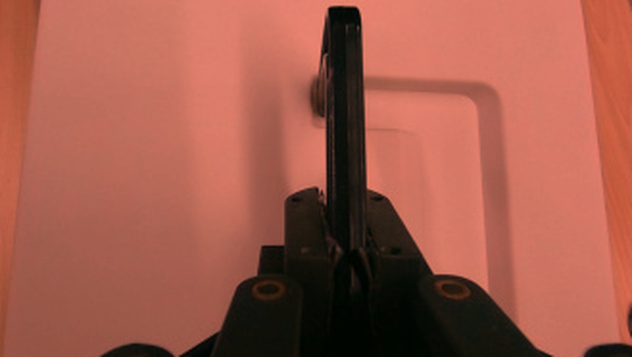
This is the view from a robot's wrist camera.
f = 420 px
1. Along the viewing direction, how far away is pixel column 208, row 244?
About 147 mm
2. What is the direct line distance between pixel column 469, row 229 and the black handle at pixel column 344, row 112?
About 108 mm
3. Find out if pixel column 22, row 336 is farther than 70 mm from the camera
Yes
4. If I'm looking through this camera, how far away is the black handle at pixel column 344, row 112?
About 93 mm
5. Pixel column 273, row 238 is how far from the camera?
About 154 mm
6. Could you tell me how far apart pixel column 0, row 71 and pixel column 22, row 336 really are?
About 289 mm
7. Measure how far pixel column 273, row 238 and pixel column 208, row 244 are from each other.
About 24 mm
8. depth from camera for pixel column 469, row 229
About 177 mm
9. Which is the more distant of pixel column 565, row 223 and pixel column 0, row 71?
Pixel column 0, row 71
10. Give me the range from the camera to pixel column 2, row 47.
About 327 mm
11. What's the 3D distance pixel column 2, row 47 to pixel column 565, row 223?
About 406 mm
